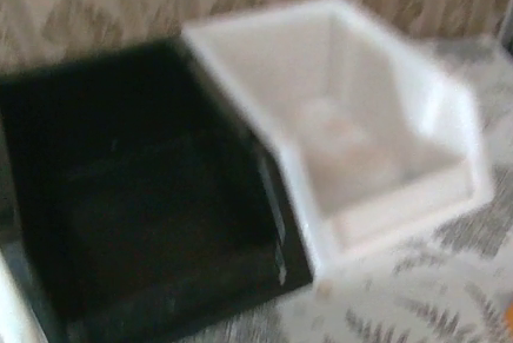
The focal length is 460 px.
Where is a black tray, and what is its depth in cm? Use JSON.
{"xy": [146, 223], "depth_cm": 28.9}
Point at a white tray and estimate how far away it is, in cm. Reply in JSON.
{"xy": [371, 129], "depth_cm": 34.6}
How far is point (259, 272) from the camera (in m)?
0.22
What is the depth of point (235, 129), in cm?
22.7
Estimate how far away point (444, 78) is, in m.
0.26
